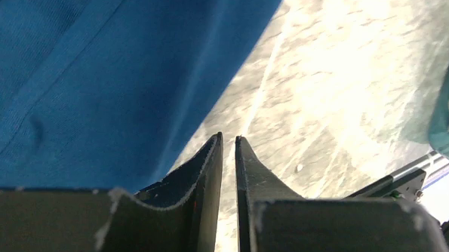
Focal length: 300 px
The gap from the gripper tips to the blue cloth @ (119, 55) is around 68 mm.
